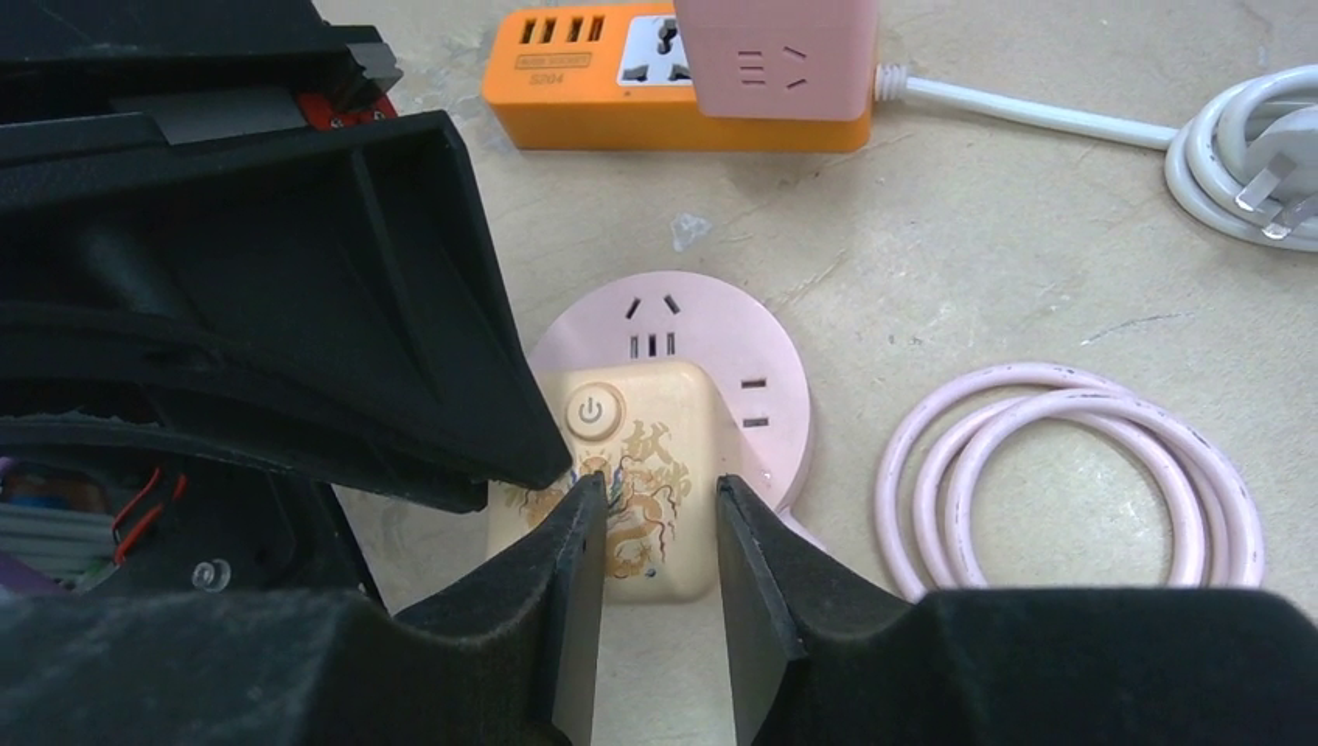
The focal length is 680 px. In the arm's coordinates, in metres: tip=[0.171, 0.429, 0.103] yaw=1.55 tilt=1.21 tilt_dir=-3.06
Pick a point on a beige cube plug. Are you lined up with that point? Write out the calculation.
Beige cube plug: at (642, 418)
Where the gripper would land if lowered vertically: (665, 504)
Error right in the image ≈ -0.005 m
Error up in the image ≈ 0.019 m
Image right, in the arm's axes = (cos(yaw), sin(yaw)) = (cos(1.55), sin(1.55)) = (0.021, 1.000)
Image up, in the arm's axes = (-sin(yaw), cos(yaw)) = (-1.000, 0.021)
Move = error right × image right + error up × image up = -0.005 × (0.021, 1.000) + 0.019 × (-1.000, 0.021) = (-0.019, -0.005) m
New position = tip + move = (0.171, 0.429) + (-0.019, -0.005) = (0.152, 0.424) m
Length of the move = √((-0.019)² + (-0.005)²) = 0.01965 m
Lined up (within 0.02 m)? 0.01965 < 0.02, so yes
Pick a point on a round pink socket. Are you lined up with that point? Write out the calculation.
Round pink socket: at (661, 314)
Where the gripper would land if lowered vertically: (665, 504)
Error right in the image ≈ -0.016 m
Error up in the image ≈ 0.076 m
Image right, in the arm's axes = (cos(yaw), sin(yaw)) = (cos(1.55), sin(1.55)) = (0.021, 1.000)
Image up, in the arm's axes = (-sin(yaw), cos(yaw)) = (-1.000, 0.021)
Move = error right × image right + error up × image up = -0.016 × (0.021, 1.000) + 0.076 × (-1.000, 0.021) = (-0.076, -0.014) m
New position = tip + move = (0.171, 0.429) + (-0.076, -0.014) = (0.095, 0.415) m
Length of the move = √((-0.076)² + (-0.014)²) = 0.077 m
Lined up (within 0.02 m)? 0.077 ≥ 0.02, so no
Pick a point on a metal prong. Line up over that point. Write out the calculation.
Metal prong: at (1256, 193)
Where the gripper would land if lowered vertically: (665, 504)
Error right in the image ≈ 0.171 m
Error up in the image ≈ 0.100 m
Image right, in the arm's axes = (cos(yaw), sin(yaw)) = (cos(1.55), sin(1.55)) = (0.021, 1.000)
Image up, in the arm's axes = (-sin(yaw), cos(yaw)) = (-1.000, 0.021)
Move = error right × image right + error up × image up = 0.171 × (0.021, 1.000) + 0.100 × (-1.000, 0.021) = (-0.096, 0.173) m
New position = tip + move = (0.171, 0.429) + (-0.096, 0.173) = (0.075, 0.602) m
Length of the move = √((-0.096)² + 0.173²) = 0.198 m
Lined up before moving (within 0.02 m)? 0.198 ≥ 0.02, so no
